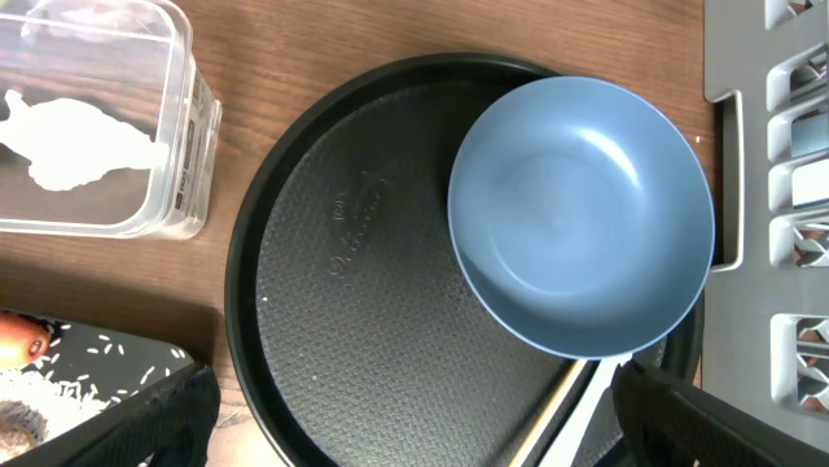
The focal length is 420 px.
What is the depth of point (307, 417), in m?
0.30
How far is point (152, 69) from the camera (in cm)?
31.1
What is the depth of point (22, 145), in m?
0.27
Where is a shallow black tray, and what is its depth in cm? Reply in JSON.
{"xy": [390, 380], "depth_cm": 30.9}
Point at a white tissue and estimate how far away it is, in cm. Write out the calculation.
Pixel: (75, 143)
Edge pixels: (77, 186), (89, 104)
Apparent size = sqrt((89 - 77)^2 + (186 - 104)^2) = 83 px
Real size: about 5.8 cm
Distance = focal length * real size / apparent size = 420 * 5.8 / 83 = 29.3 cm
